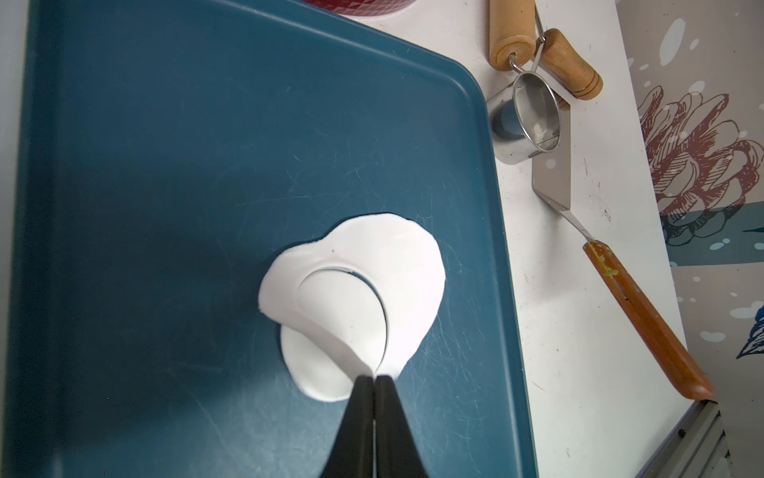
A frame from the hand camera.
<question>Would a block dropped immediately to the image-left of the wooden handle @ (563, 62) crowd the space between the wooden handle and the white dough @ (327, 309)?</question>
<answer>Yes.</answer>
<question>Cropping away the lower part of the picture bit by bit, which of the white dough or the wooden handle is the last to remain?</question>
<answer>The wooden handle.</answer>
<question>Would pushing the wooden handle toward the white dough send it rightward in this image?</question>
<answer>No.</answer>
<question>After a horizontal flip of this frame, like a selfie preview, where would the blue board @ (224, 126) appear: right or left?</question>
<answer>Right.</answer>
<question>Towing the white dough and the wooden handle away from the lens together, is the white dough the trailing one?</question>
<answer>Yes.</answer>
